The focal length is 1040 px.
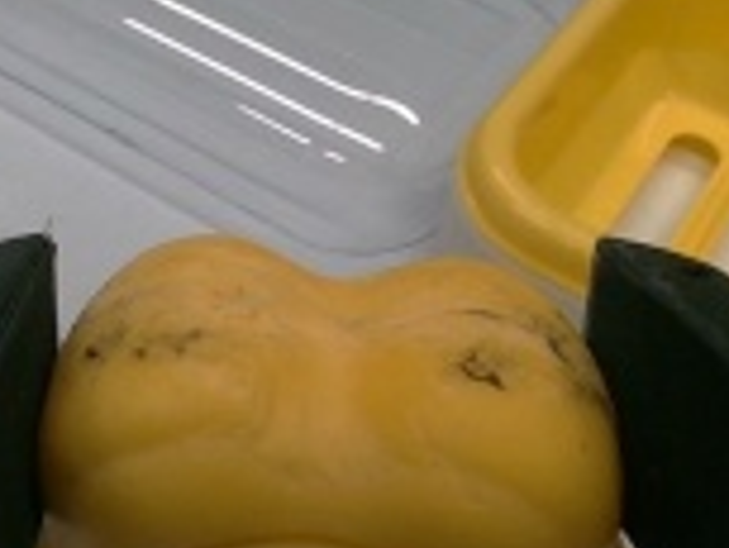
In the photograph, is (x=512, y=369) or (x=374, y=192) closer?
(x=512, y=369)

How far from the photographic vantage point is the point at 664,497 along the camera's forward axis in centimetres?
8.7

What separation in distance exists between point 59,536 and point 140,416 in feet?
0.05

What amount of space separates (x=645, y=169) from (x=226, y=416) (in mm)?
150

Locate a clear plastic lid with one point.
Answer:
(250, 2)

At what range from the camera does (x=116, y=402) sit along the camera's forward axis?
8.2cm

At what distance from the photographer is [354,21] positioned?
0.798ft

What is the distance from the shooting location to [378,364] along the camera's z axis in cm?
8.5

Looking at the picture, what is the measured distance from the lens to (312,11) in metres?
0.24

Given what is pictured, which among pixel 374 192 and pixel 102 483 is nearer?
pixel 102 483

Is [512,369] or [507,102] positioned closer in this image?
[512,369]

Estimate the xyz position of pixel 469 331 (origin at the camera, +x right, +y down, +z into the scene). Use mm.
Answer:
(8, 5, 88)

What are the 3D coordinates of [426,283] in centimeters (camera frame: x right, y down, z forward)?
(0.5, 0.1, 9.4)

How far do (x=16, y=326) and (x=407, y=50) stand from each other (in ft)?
0.56

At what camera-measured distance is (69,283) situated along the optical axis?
0.620ft

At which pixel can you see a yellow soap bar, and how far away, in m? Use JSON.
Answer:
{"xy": [326, 526], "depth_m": 0.078}

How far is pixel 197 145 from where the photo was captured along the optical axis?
0.21m

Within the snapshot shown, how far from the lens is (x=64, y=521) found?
84 millimetres

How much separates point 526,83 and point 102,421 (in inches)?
4.75
